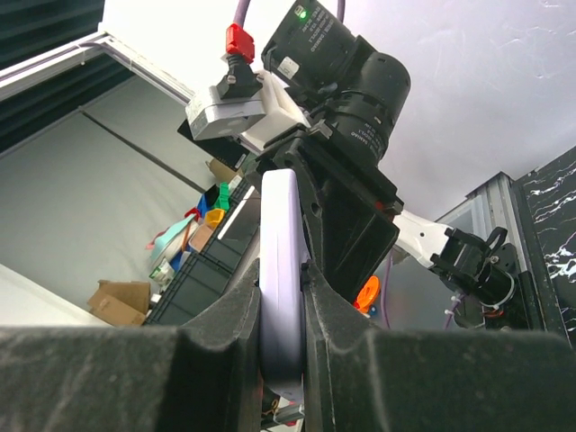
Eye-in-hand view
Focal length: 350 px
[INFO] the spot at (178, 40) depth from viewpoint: 78.6 cm
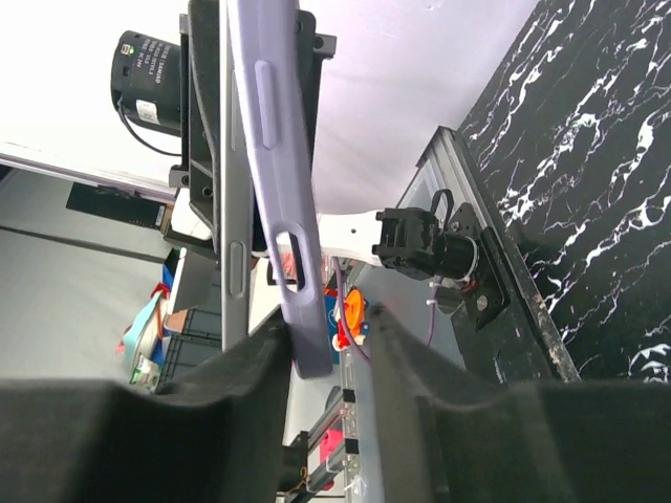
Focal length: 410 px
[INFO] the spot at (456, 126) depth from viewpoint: 76.2 cm
